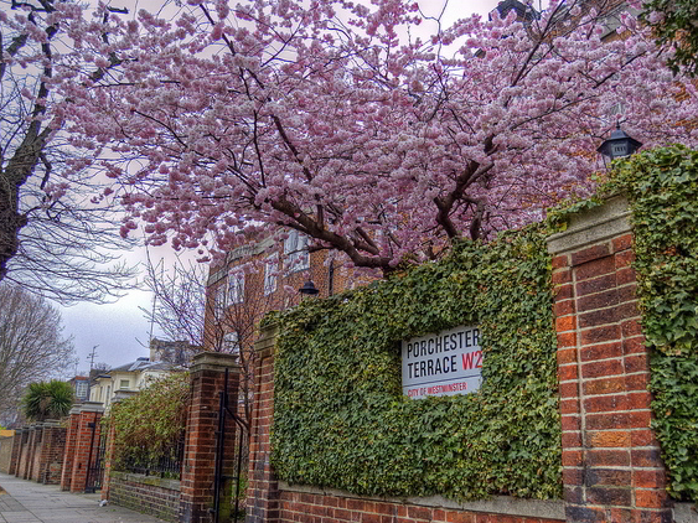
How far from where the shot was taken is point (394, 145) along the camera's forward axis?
691 cm

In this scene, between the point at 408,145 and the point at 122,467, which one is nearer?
the point at 408,145

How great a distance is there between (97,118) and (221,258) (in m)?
2.56

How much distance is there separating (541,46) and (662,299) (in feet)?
16.4

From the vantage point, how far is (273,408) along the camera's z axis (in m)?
7.16

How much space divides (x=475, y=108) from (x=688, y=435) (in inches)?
186

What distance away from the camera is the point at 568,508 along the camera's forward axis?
12.0 ft

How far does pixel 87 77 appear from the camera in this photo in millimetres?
8414

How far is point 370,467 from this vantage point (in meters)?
5.44

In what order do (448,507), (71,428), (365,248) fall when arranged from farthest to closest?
(71,428) > (365,248) > (448,507)

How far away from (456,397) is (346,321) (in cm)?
177

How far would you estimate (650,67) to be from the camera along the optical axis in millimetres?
7559

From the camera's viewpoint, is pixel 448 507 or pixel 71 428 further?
pixel 71 428

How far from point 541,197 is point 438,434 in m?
4.92

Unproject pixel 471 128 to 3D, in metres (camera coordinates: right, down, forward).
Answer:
(1.36, -1.48, 7.02)

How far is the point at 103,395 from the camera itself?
6590 cm

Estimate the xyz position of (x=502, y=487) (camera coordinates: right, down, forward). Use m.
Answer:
(1.01, 1.49, 4.19)

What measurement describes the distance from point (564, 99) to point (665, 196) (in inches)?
179

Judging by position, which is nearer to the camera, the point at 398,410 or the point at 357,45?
the point at 398,410

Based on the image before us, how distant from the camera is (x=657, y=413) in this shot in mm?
3323

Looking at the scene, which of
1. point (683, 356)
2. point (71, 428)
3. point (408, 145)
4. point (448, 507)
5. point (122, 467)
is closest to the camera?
point (683, 356)

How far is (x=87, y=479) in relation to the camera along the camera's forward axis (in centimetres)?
1616

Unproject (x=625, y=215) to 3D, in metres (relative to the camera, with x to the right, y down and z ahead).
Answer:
(1.60, -0.27, 3.69)
